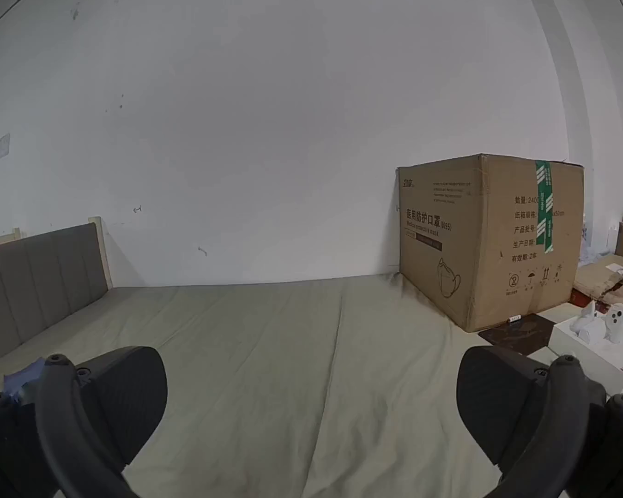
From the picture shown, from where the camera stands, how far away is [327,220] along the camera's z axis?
115.4cm

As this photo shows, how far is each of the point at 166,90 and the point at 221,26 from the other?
417 mm

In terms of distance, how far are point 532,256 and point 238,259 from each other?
1.135 metres

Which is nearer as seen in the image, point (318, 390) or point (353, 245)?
point (318, 390)

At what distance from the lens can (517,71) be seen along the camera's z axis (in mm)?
986

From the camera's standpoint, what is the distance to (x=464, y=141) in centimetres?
108.8

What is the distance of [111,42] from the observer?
0.844 m

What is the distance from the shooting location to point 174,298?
39.27 inches

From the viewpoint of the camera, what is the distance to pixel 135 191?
1.057 meters

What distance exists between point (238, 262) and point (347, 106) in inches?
33.87

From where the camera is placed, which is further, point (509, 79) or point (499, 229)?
point (509, 79)

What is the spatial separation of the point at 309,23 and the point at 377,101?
0.512 meters

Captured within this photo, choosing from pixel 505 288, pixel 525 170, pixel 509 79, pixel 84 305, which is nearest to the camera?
pixel 525 170

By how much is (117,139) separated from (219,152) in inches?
22.67

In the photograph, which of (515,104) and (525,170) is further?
(515,104)

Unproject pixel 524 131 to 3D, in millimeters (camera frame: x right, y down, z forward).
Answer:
(1247, -648, 1084)

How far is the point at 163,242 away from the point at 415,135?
1.289m

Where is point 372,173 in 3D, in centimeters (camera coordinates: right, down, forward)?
(27.4, -33.3, 111.8)

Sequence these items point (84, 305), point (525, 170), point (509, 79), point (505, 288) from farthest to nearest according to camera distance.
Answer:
point (509, 79) → point (84, 305) → point (505, 288) → point (525, 170)

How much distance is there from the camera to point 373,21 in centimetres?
92.9

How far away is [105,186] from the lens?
40.71 inches

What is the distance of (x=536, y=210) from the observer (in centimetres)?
56.5

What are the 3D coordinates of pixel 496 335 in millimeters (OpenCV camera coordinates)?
(510, 251, 589)
